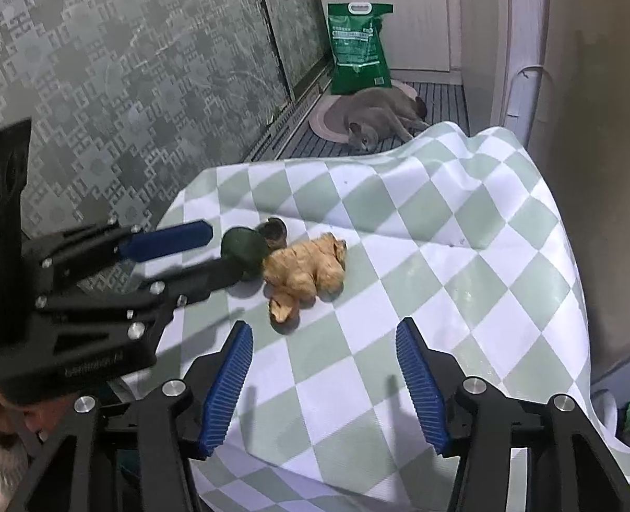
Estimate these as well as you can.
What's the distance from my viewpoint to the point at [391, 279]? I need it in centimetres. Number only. 17.2
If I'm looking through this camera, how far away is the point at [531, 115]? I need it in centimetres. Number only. 41.8
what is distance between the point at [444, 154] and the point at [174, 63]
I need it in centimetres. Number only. 60.5
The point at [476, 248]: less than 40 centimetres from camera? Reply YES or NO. YES.
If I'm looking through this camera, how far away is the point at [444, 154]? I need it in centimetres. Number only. 20.0
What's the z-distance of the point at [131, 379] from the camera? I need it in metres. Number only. 0.149
